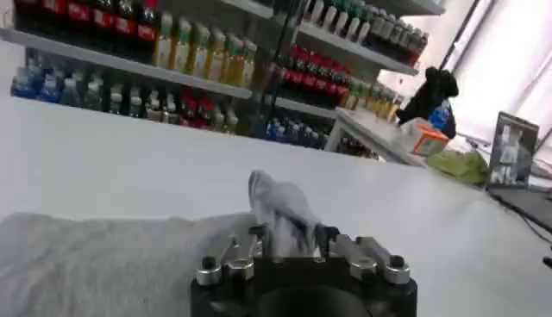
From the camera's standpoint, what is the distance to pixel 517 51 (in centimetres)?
276.5

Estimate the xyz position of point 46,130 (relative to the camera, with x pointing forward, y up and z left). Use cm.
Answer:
(37.9, 4.3, 31.0)

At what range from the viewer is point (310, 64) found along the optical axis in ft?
4.624

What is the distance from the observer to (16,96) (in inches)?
39.94

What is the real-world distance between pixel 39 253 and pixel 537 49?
3887mm

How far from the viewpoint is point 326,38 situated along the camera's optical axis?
54.21 inches

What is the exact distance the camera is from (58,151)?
349mm

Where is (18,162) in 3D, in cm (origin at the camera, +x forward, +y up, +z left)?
(30.8, 0.0, 28.2)

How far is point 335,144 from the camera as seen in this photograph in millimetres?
1428

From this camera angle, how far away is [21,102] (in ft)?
1.383

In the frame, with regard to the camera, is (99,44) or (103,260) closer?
(103,260)

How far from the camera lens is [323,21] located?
4.446 feet

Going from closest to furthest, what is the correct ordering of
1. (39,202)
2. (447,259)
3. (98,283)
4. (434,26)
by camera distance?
(98,283), (39,202), (447,259), (434,26)

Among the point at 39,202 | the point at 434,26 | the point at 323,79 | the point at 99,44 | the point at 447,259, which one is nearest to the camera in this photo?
the point at 39,202

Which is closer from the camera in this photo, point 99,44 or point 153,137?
point 153,137

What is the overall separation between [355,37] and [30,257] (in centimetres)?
155.2

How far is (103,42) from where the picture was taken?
106.6cm

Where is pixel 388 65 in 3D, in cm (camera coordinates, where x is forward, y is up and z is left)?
(161.8, 55.6, -63.8)

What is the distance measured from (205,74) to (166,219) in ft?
3.431

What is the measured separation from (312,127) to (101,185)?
4.731 ft

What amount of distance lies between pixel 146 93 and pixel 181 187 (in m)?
1.067

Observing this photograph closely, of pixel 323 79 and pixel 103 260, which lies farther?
pixel 323 79

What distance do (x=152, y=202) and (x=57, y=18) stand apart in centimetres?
103.8
